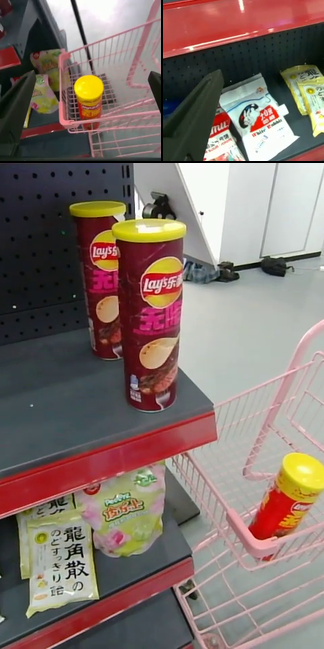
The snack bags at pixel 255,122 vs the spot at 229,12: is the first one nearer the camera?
Nope
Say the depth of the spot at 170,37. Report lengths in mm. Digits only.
182
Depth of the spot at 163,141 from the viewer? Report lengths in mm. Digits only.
84
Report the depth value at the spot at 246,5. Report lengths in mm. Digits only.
180
